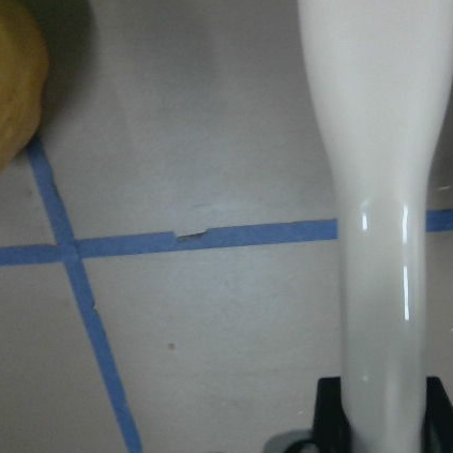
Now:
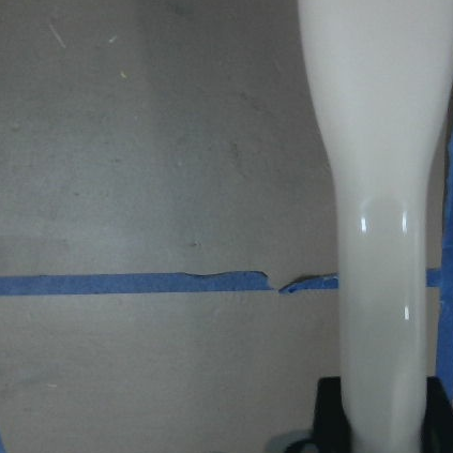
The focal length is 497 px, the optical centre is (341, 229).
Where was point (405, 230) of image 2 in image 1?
moved
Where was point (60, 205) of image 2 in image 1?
out of view
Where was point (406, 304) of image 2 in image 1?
moved
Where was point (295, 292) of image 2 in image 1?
out of view
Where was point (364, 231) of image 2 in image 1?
moved
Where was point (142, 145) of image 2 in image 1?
out of view
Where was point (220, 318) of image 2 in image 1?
out of view
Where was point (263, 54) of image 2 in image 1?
out of view
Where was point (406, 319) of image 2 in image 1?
moved
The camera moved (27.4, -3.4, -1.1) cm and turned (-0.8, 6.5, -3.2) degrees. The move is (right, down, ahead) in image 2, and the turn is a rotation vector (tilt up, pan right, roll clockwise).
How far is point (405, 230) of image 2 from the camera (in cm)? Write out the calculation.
In image 1: it moved, so can't triangulate
Depth by eye ≈ 12.7 cm
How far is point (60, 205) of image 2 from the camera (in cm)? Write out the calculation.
In image 1: out of view, so can't triangulate
Depth by eye ≈ 21.4 cm
